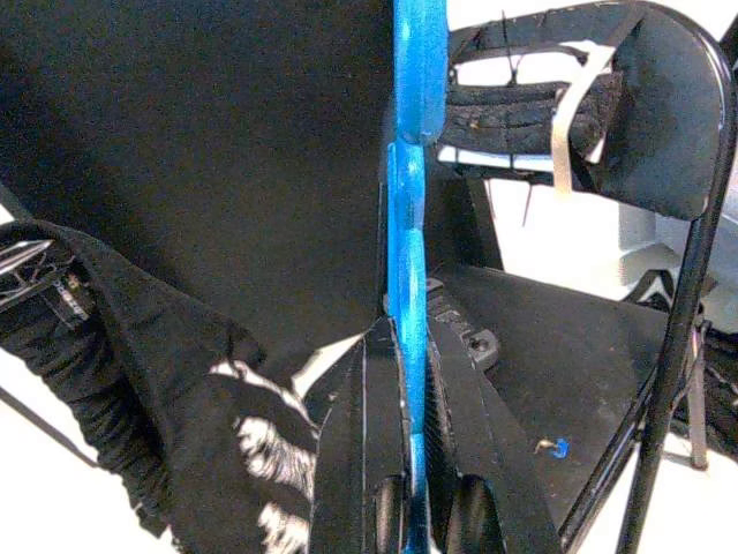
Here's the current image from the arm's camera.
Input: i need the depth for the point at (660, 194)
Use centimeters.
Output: 45.0 centimeters
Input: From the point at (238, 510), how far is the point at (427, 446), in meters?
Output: 0.281 meters
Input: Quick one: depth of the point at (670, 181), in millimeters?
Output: 441 millimeters
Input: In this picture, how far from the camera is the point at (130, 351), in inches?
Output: 11.1 inches
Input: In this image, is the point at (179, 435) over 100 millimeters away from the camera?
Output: Yes
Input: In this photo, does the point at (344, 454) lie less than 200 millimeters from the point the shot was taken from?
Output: Yes
